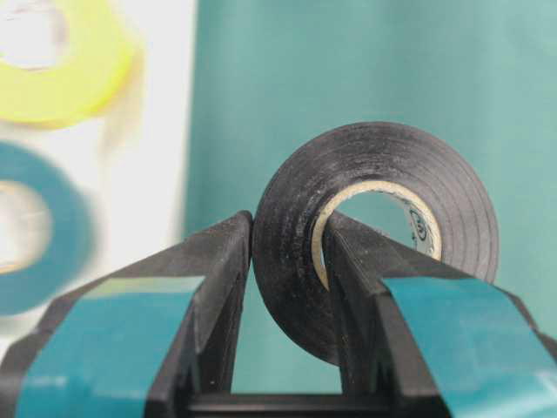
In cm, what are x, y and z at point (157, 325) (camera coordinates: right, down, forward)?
(-1.7, 1.8, 8.2)

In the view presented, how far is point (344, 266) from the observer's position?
11.4cm

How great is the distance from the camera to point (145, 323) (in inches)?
3.26

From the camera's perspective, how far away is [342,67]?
0.26 metres

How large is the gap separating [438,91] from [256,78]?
85 millimetres

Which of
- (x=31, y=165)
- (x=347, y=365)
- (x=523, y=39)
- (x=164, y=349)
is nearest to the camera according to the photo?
(x=164, y=349)

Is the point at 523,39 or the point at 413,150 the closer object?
the point at 413,150

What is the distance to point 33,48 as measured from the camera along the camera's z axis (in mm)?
239

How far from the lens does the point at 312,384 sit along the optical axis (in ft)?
0.79

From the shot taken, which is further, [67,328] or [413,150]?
[413,150]

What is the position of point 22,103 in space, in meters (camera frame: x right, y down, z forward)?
(-0.100, -0.041, 0.223)

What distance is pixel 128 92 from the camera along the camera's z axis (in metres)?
0.24

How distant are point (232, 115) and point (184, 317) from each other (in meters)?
0.17

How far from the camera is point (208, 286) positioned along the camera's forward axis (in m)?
0.10

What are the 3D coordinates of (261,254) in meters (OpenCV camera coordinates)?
(-0.002, 0.013, 0.146)

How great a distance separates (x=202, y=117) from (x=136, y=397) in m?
0.19

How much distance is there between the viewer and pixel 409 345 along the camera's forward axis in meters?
0.08

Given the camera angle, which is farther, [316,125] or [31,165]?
[316,125]

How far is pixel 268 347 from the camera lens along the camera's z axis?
0.791 ft

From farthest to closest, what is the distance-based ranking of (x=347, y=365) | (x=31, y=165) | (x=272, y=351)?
(x=272, y=351)
(x=31, y=165)
(x=347, y=365)

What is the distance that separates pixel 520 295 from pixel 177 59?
0.619ft

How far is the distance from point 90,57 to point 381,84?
0.422 feet

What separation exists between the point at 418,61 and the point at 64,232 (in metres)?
0.17
